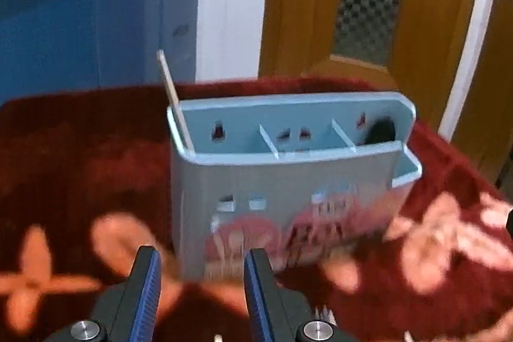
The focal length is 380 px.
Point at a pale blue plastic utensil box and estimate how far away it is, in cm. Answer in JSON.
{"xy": [283, 175], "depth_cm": 21.3}
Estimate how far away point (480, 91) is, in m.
1.129
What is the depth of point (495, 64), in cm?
101.2
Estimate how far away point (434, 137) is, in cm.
43.0
